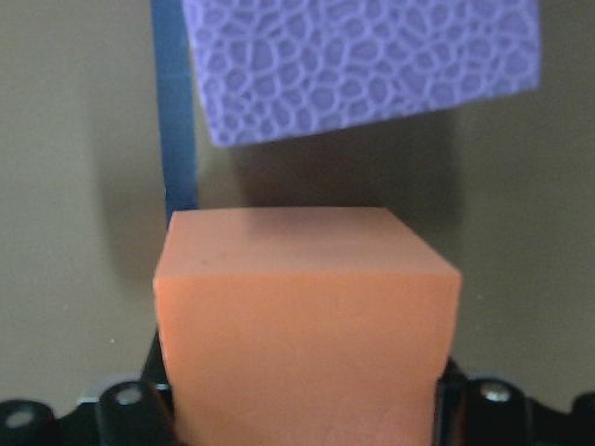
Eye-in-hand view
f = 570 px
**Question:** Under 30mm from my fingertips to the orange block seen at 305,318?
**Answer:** no

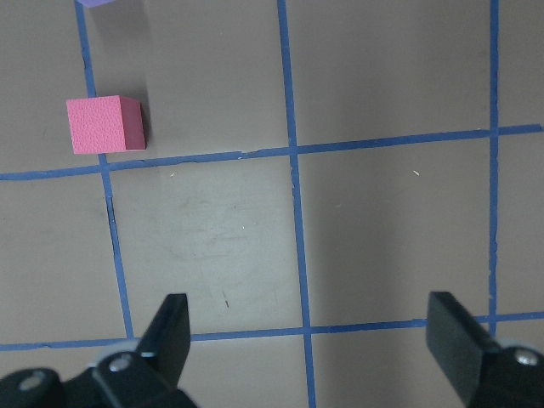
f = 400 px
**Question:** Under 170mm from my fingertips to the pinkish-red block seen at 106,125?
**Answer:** no

